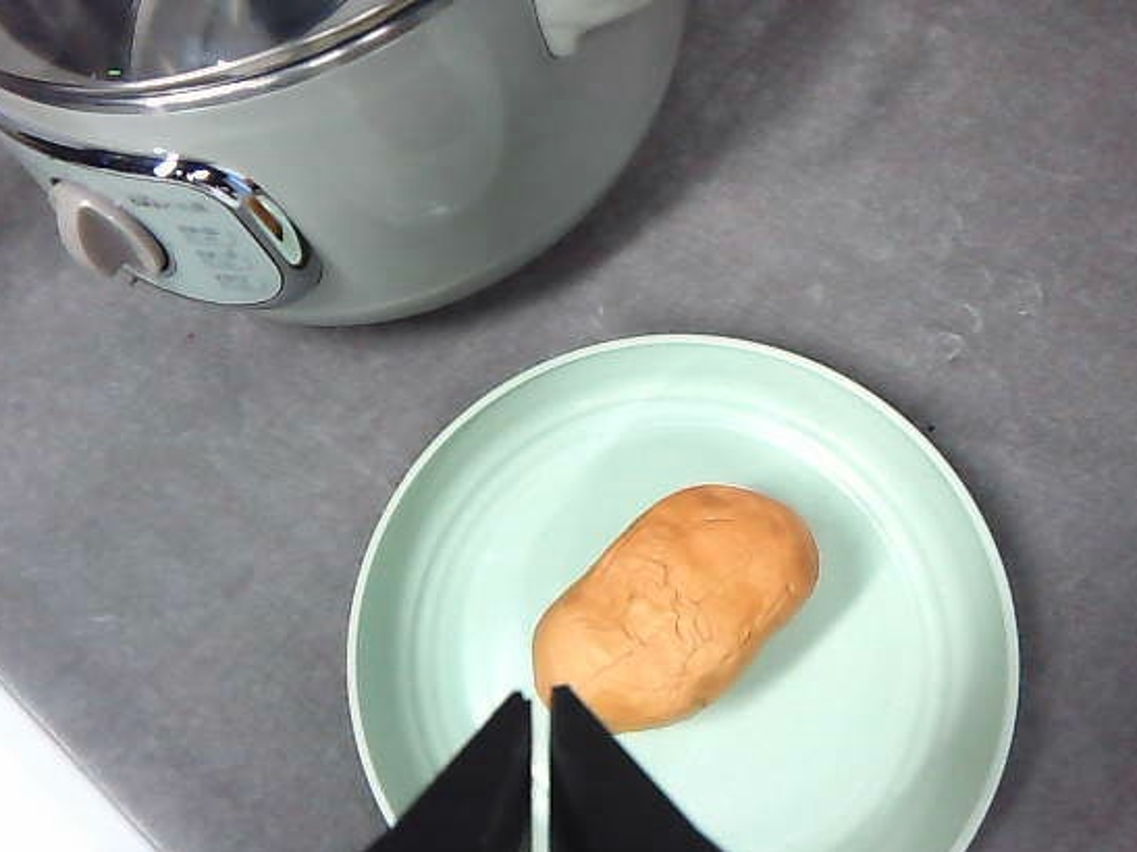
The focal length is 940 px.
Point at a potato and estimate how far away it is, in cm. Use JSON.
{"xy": [678, 603], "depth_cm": 25.5}
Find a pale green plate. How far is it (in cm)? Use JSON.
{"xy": [844, 767], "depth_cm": 28.2}
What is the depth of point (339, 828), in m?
0.312
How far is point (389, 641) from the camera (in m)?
0.311
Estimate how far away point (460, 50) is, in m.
0.254
